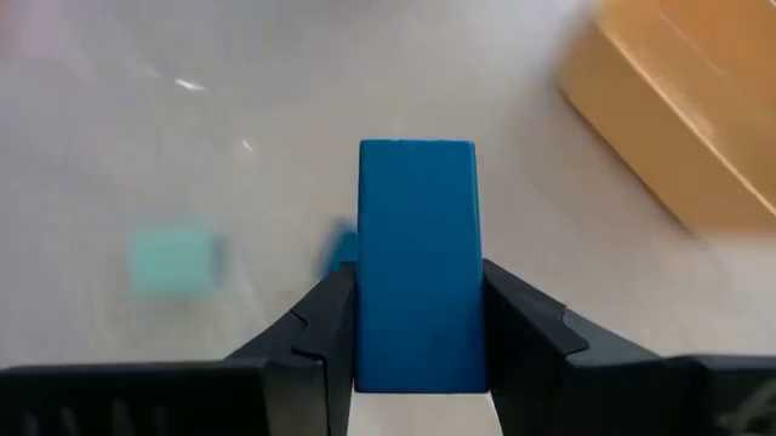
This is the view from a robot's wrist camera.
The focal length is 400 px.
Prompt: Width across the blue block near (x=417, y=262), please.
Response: approx. 1.1 inches

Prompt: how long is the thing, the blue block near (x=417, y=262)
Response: approx. 2.3 inches

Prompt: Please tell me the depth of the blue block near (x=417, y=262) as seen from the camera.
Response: approx. 3.5 inches

